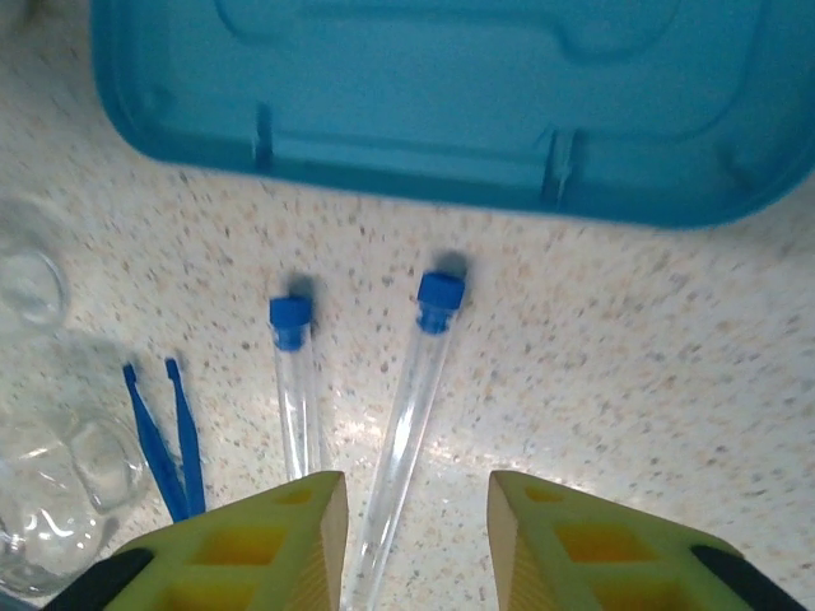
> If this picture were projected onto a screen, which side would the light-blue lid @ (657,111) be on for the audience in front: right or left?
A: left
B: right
B
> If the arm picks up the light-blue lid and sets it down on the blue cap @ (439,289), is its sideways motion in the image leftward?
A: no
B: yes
B
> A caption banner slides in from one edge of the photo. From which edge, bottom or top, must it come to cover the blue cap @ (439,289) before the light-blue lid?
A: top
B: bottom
B
